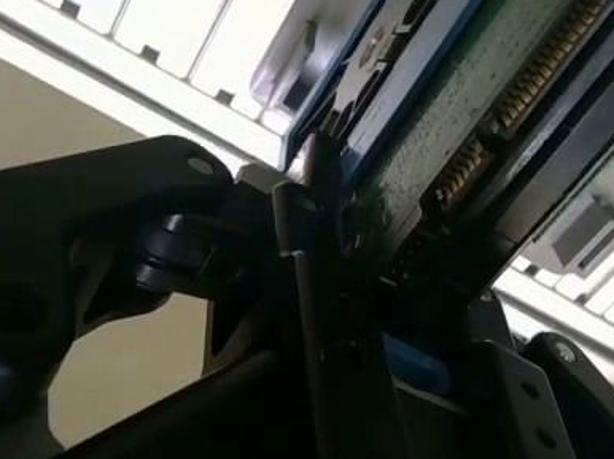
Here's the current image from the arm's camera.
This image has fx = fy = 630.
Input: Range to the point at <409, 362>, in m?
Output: About 0.102 meters.
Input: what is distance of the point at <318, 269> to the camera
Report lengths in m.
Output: About 0.094 meters.
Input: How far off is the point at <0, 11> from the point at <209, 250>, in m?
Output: About 0.261 meters.
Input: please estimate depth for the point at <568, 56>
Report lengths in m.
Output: About 0.092 meters.
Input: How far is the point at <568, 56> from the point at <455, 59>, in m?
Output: About 0.027 meters.
